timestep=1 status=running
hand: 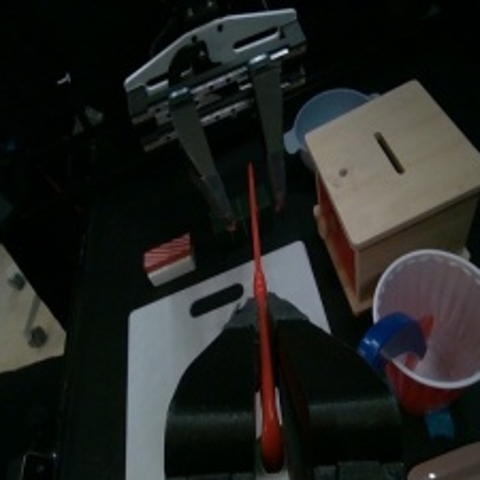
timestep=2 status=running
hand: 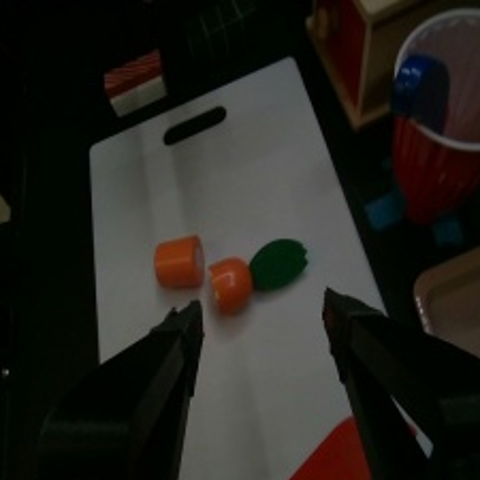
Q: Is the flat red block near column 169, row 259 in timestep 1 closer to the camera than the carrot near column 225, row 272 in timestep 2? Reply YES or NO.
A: NO
